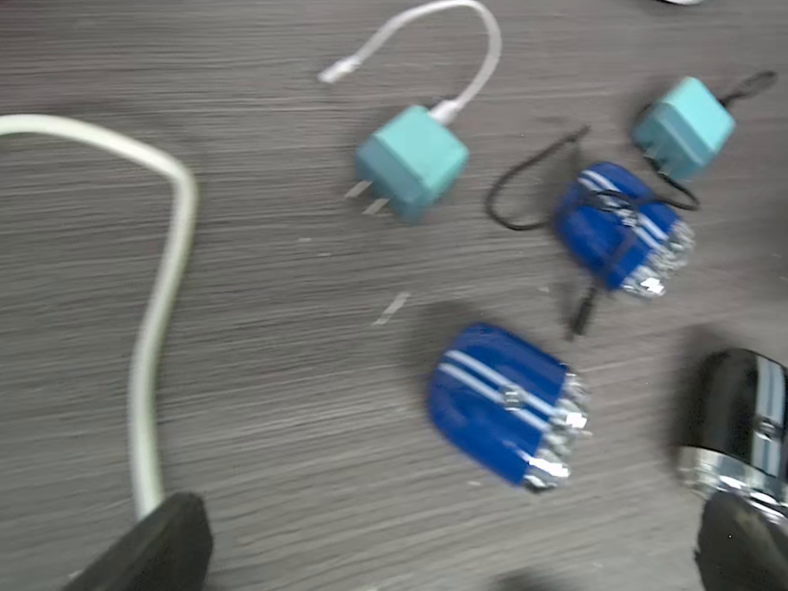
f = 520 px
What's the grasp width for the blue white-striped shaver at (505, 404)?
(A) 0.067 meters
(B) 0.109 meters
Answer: (A)
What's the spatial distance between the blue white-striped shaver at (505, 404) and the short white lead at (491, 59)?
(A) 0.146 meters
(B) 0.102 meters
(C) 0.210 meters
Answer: (C)
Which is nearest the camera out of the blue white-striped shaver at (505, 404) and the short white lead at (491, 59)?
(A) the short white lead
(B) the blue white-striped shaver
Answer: (B)
